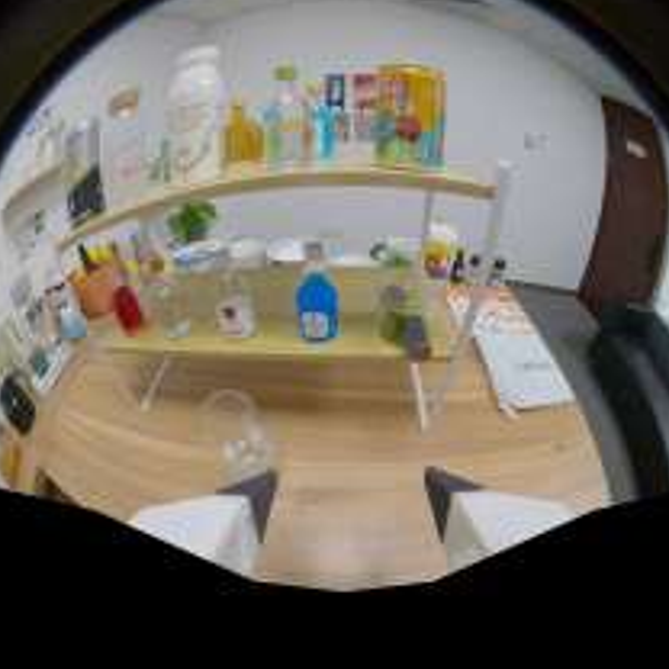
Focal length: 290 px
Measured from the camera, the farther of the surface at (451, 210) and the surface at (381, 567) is the surface at (451, 210).
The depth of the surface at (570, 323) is 174.1 cm.
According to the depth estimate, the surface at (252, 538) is 8.6 cm from the camera.
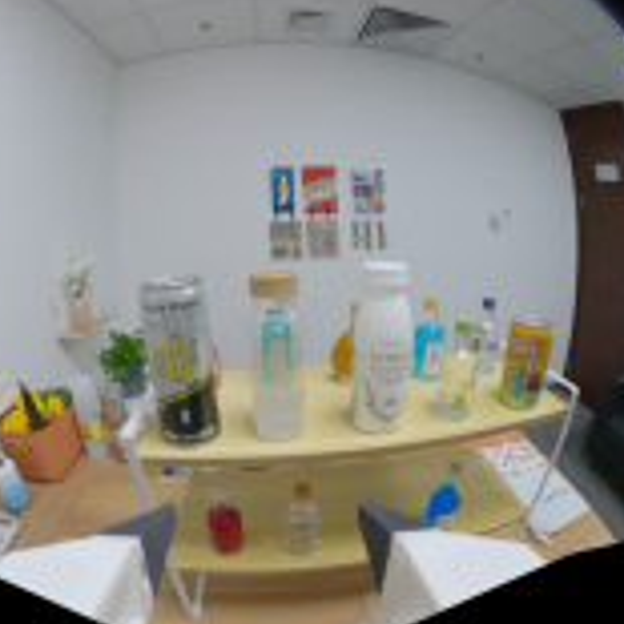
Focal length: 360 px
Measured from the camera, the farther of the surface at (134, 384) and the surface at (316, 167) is the surface at (316, 167).
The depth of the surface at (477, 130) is 204.9 cm.
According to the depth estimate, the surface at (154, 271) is 199.2 cm from the camera.
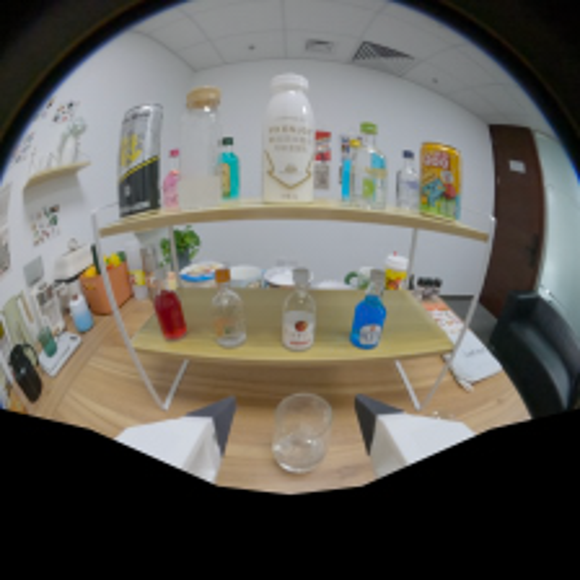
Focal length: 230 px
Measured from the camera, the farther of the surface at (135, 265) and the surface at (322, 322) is the surface at (135, 265).
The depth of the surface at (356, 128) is 156.4 cm.
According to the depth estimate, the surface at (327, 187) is 183.2 cm from the camera.
